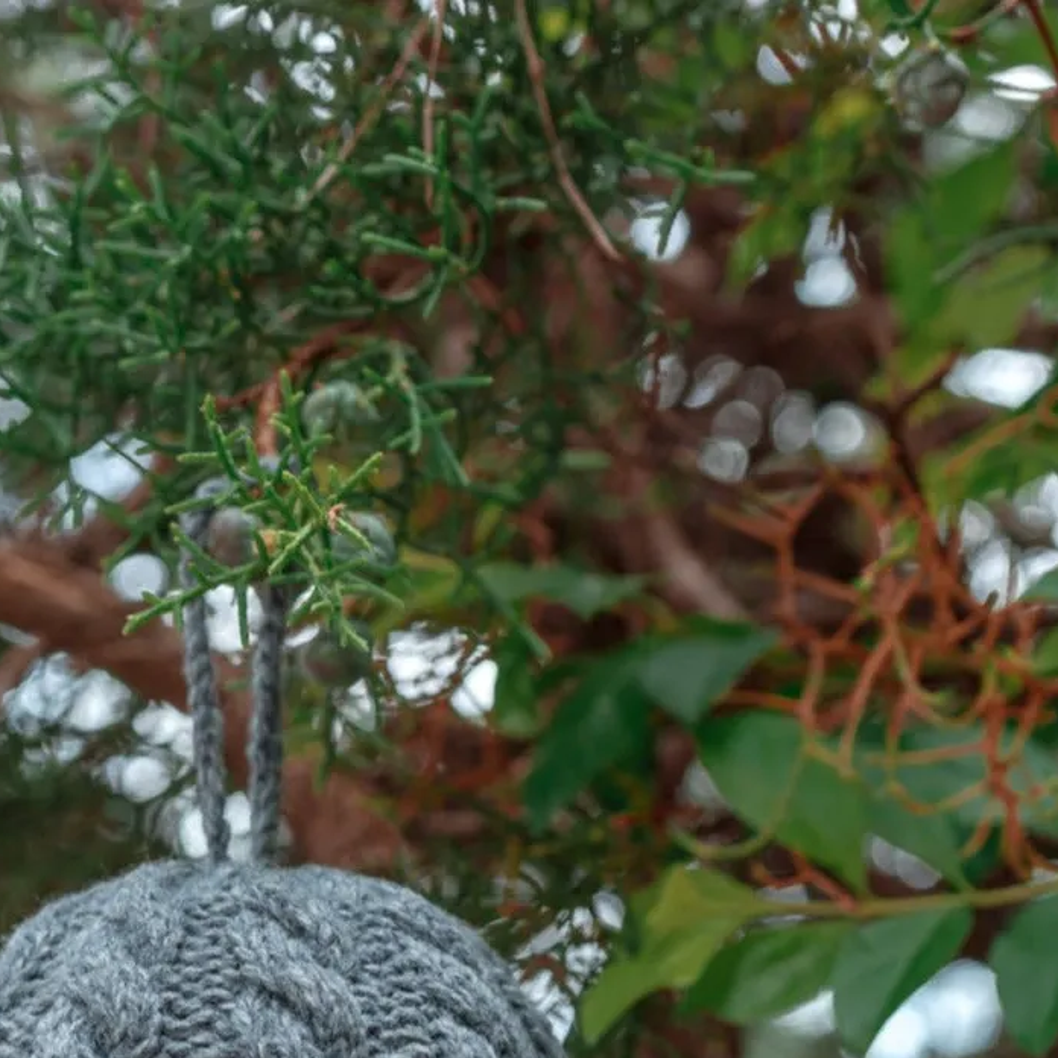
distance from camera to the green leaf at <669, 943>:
397mm
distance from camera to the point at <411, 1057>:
327mm
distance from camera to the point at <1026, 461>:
423mm
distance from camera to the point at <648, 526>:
515mm
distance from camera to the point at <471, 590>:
424mm
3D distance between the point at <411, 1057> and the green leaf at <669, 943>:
82mm
